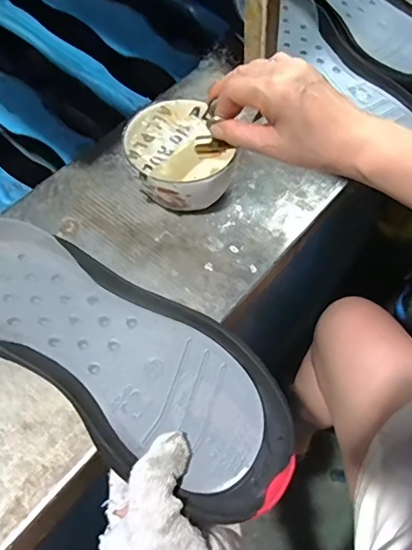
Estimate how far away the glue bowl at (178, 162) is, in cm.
46.8
